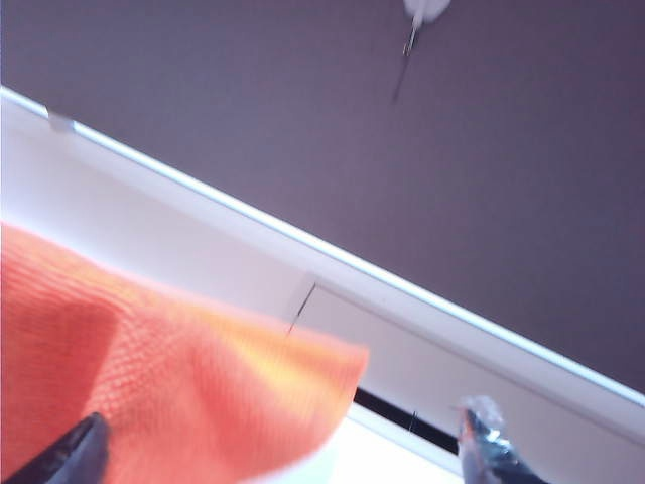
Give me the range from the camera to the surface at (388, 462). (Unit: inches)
Close to 13.0 in.
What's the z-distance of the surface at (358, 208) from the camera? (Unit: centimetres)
Estimated at 40.6 cm.
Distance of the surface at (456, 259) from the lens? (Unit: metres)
Approximately 0.401 m.
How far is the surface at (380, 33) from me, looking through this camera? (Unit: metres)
Somewhere near 0.311 m.
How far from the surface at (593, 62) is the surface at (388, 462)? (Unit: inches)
About 11.6 in, straight-line.
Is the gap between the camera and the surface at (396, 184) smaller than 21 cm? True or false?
false
